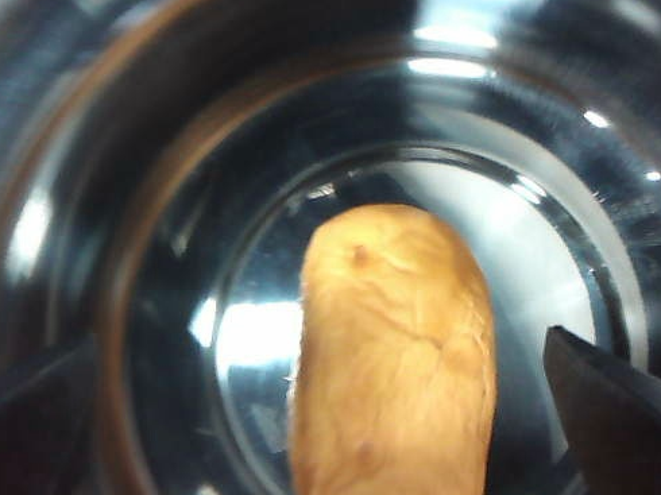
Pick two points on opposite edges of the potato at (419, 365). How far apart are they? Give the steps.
True span: about 4.7 cm
Edges: (296, 365), (495, 365)
Span in pixels = 495 - 296 = 199 px
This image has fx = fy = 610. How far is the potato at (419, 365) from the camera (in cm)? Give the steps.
Distance from the camera = focal length * true span / span in pixels = 610 * 4.7 / 199 = 14.4 cm
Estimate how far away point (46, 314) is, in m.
0.155
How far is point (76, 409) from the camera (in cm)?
10.6
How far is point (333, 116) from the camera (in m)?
0.191
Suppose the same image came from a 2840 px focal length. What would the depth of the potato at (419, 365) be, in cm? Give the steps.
Distance from the camera = focal length * true span / span in pixels = 2840 * 4.7 / 199 = 67.1 cm
